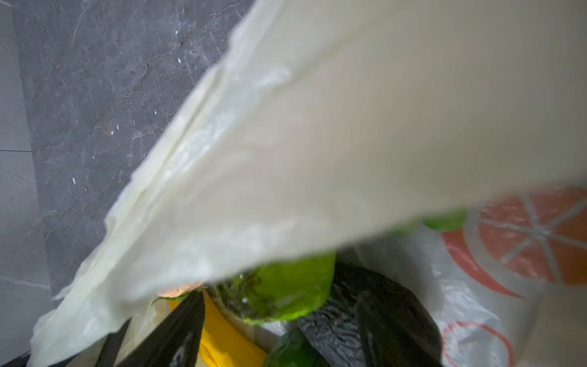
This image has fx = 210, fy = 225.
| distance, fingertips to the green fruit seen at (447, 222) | 10.7 centimetres. |
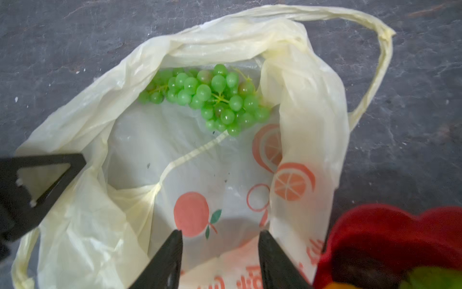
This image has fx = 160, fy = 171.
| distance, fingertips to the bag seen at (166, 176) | 15.9 centimetres. |
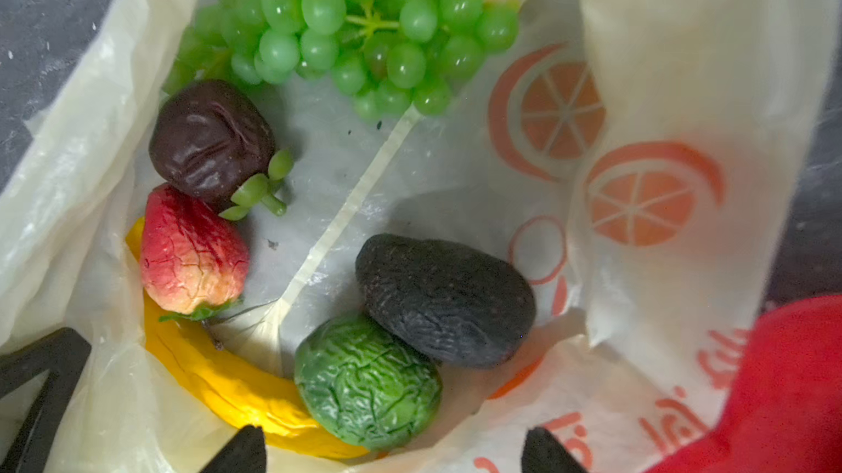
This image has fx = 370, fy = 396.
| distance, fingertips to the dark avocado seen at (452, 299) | 6.8 centimetres. |
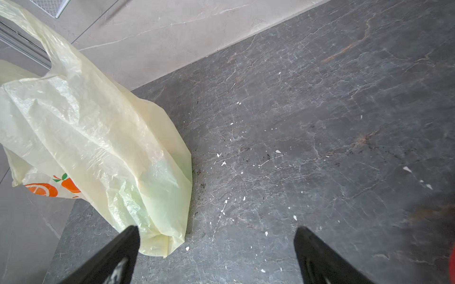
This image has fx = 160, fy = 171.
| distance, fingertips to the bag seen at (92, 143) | 21.3 centimetres. |
